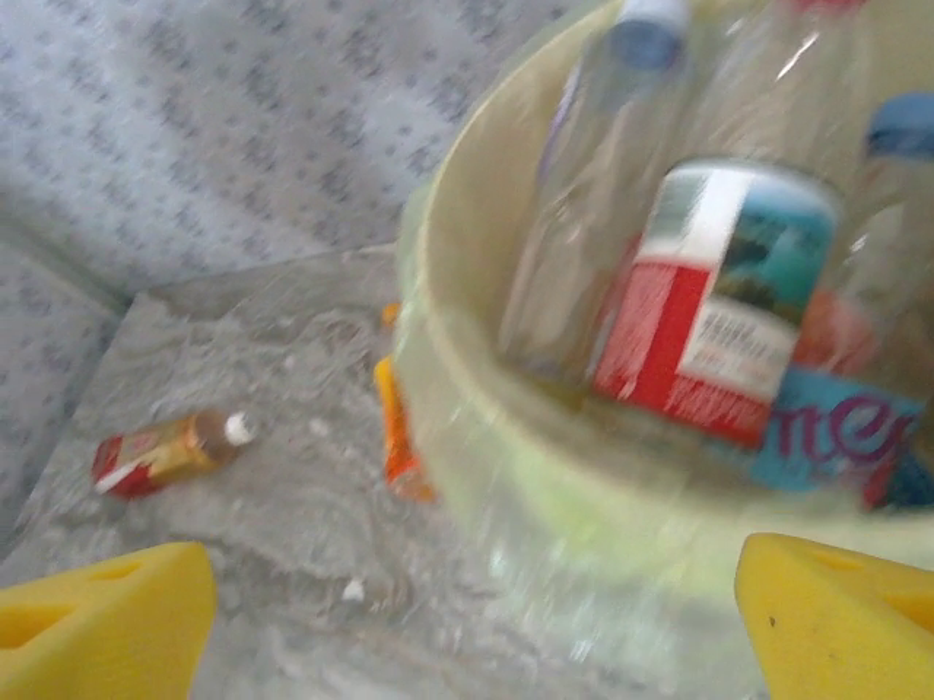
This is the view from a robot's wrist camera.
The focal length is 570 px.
To get the red-labelled bottle at (723,314) more centred, should the arm rotate the camera a bit right?
Yes.

Which side edge of the image, left or right, would the red-labelled bottle at (723,314) reach if pushed sideways along the longest route out?
Left.

